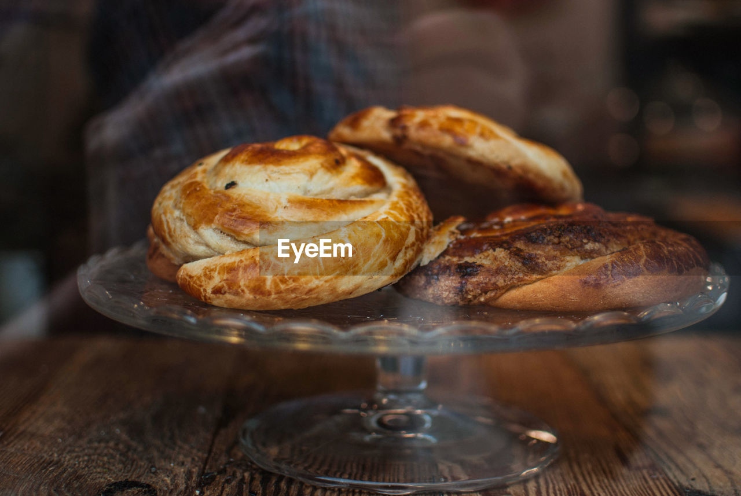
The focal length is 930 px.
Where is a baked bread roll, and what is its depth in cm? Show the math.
Position in the image: (558, 260)
Edge pixels: (396, 285), (708, 260)
Span in pixels = sqrt((708 - 396)**2 + (285 - 260)**2) = 313 px
Actual span ~ 13.5 cm
Distance from the camera = focal length * actual span / span in pixels = 930 * 13.5 / 313 = 40.1 cm
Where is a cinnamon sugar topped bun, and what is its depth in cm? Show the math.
Position in the image: (294, 209)
Edge pixels: (150, 235), (430, 213)
Span in pixels = sqrt((430 - 150)**2 + (235 - 213)**2) = 281 px
Actual span ~ 12.0 cm
Distance from the camera = focal length * actual span / span in pixels = 930 * 12.0 / 281 = 39.7 cm
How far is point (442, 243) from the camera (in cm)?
41.8
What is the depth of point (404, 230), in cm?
40.0
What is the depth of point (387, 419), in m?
0.475
